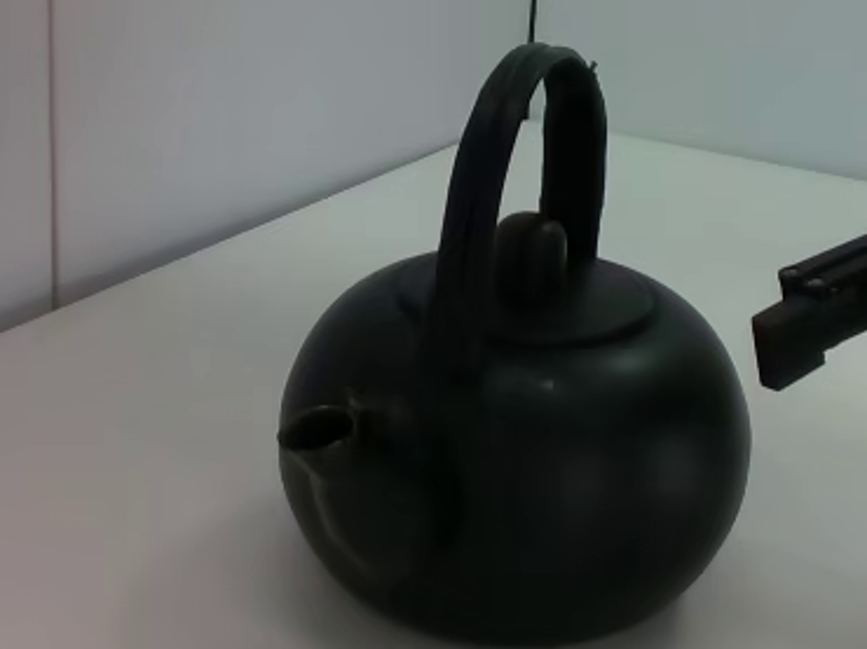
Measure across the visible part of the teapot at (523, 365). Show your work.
Physical size: about 11.9 cm
Edge pixels: (386, 269), (736, 514)
Apparent size = sqrt((736 - 386)^2 + (514 - 269)^2) = 427 px
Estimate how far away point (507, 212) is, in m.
0.759
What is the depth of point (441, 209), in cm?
75.8
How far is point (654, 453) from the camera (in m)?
0.366
